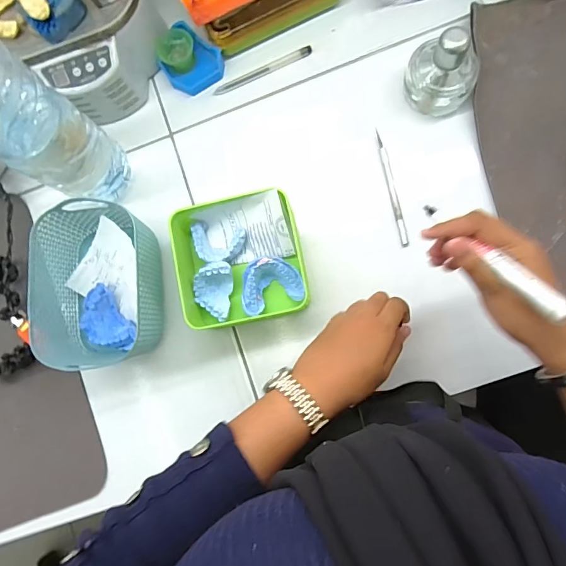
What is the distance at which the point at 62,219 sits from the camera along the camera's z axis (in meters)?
0.455

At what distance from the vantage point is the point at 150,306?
440mm

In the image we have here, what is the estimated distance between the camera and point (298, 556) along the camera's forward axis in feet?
0.600

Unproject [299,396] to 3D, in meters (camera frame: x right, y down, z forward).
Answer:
(0.013, 0.092, 0.338)

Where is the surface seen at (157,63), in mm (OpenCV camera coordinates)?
(-154, -268, 509)

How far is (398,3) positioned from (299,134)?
19.4cm

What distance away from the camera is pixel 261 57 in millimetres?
507

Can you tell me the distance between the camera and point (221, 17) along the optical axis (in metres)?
0.465

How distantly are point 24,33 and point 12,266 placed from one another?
260mm

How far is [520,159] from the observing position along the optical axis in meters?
0.461

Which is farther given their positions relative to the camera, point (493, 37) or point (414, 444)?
point (493, 37)

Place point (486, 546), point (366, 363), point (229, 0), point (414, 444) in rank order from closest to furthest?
1. point (486, 546)
2. point (414, 444)
3. point (366, 363)
4. point (229, 0)

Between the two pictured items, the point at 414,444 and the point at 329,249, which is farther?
the point at 329,249

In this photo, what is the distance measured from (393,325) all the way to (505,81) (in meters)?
0.315

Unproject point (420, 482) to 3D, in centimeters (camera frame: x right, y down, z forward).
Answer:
(6.3, 9.1, 19.0)

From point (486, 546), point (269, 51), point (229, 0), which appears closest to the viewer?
point (486, 546)

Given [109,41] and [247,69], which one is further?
[247,69]

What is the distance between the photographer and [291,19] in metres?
0.489

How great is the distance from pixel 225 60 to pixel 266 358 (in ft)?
1.201

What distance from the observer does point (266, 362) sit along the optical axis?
0.485 meters

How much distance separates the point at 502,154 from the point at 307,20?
0.912 ft

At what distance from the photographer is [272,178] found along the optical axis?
1.679 ft

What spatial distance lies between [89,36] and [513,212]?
0.501 meters
